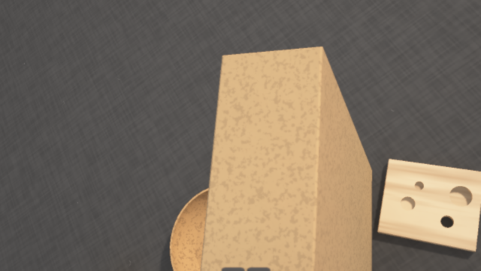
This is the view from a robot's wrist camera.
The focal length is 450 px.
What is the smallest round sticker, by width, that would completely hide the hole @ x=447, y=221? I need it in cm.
1.0
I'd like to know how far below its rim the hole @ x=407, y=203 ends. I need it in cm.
0.4
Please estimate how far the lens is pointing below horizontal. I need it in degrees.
64
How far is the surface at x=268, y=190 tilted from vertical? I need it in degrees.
90
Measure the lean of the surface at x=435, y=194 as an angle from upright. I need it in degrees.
90
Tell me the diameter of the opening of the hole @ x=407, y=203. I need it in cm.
1.2
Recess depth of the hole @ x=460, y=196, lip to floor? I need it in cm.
0.6
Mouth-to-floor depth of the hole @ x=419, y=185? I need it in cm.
0.4
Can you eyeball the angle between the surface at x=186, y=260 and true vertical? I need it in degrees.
40
